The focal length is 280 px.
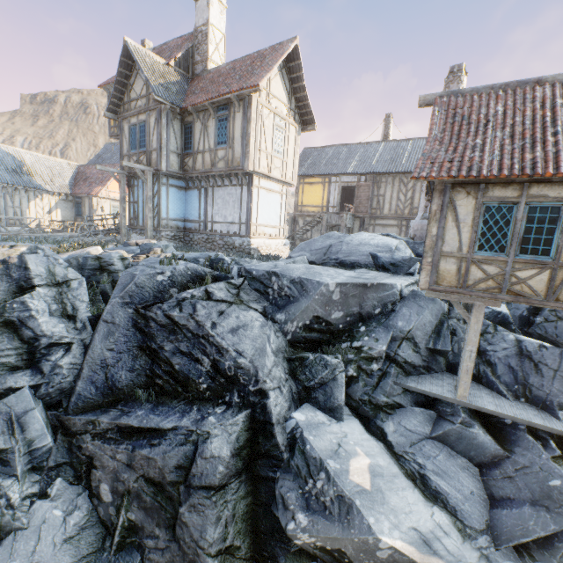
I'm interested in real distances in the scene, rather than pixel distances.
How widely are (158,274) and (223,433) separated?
15.3 ft

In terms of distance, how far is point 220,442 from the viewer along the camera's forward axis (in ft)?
20.9

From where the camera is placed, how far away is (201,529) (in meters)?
5.94

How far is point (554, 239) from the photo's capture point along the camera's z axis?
660cm

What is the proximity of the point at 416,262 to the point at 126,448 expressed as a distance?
10.4 metres

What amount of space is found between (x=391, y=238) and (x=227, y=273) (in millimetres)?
6762

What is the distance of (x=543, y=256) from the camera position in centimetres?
673

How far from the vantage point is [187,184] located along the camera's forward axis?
1552 cm

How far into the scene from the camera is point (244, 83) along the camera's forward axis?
465 inches

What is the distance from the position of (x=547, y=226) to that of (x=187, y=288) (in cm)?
936

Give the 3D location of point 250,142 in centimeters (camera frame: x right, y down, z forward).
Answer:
(-136, -608, 1228)

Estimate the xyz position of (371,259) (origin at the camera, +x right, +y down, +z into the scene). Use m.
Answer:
(3.38, -0.84, 10.56)

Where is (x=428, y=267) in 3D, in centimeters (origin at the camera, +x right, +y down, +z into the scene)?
(418, -39, 798)

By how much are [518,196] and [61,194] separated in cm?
2974

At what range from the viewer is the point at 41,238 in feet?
47.6

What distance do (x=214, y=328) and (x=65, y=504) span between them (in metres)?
5.07

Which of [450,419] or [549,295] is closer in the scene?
[549,295]

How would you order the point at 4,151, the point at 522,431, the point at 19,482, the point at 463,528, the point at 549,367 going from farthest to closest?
the point at 4,151
the point at 549,367
the point at 522,431
the point at 463,528
the point at 19,482

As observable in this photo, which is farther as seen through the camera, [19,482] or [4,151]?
[4,151]

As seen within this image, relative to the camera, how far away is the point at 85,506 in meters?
6.54

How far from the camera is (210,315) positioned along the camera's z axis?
24.8 ft

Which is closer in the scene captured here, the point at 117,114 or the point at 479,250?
the point at 479,250

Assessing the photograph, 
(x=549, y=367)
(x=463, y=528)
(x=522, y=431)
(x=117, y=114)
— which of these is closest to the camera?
(x=463, y=528)
